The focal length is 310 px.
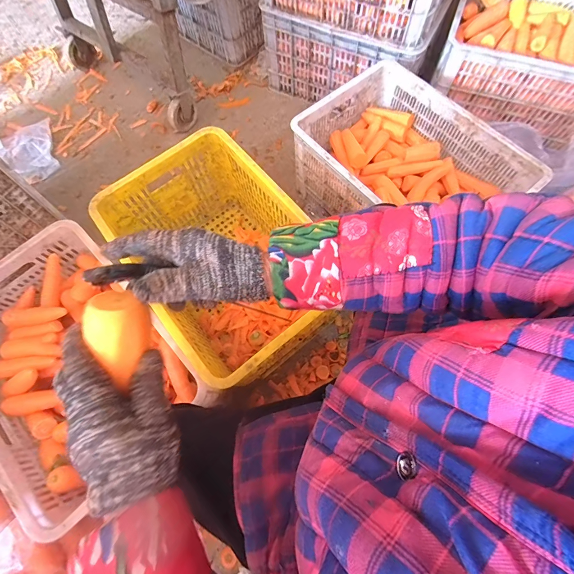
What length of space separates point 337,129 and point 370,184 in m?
0.22

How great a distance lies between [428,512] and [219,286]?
19.7 cm

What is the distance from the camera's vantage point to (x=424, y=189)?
85.2cm

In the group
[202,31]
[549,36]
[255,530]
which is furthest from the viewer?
[202,31]

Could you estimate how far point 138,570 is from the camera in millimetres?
201

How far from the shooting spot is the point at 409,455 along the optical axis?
0.20 meters

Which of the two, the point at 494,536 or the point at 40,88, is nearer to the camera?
the point at 494,536

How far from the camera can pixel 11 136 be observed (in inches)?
45.87

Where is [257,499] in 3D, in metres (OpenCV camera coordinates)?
(-0.033, 0.243, 0.359)

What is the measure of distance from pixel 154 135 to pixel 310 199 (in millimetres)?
658

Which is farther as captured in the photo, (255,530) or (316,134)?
(316,134)

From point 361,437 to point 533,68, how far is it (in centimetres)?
106.2

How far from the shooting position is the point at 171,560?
0.21 m

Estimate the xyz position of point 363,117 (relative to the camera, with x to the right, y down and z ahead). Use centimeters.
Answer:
(23.1, -50.9, 94.1)

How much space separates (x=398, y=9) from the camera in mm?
789

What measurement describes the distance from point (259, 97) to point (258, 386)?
3.439 ft

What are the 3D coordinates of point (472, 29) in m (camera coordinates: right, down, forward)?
(0.624, -0.866, 1.051)

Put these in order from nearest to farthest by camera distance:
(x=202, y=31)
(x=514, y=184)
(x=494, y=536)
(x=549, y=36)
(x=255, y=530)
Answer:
(x=494, y=536)
(x=255, y=530)
(x=514, y=184)
(x=549, y=36)
(x=202, y=31)

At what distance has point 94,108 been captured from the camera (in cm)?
120.8

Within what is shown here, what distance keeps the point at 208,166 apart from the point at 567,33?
110.1 centimetres

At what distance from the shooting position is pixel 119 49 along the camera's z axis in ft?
3.41

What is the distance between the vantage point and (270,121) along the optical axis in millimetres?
1152

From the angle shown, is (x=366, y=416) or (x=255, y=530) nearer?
(x=366, y=416)
